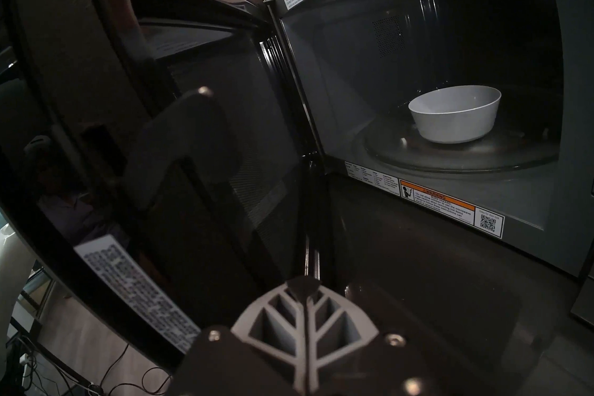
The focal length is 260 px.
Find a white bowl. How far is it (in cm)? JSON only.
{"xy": [453, 114], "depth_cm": 27.9}
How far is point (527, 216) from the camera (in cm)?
20.0
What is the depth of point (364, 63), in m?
0.44
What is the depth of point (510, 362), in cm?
15.8
